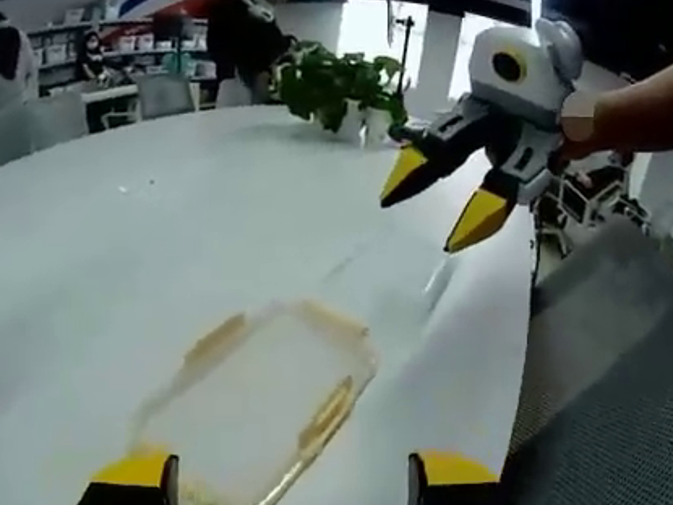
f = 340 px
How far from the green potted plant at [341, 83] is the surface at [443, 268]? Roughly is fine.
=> ~605 mm
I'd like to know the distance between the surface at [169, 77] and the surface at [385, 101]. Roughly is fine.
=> ~2188 mm
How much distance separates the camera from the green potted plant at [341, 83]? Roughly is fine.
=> ~805 mm
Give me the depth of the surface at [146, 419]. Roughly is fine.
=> ~179 mm
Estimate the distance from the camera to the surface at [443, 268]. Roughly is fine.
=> ~418 mm
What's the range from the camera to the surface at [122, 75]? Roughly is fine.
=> ~3932 mm
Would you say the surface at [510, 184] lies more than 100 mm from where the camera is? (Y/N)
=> Y
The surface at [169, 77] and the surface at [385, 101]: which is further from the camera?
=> the surface at [169, 77]
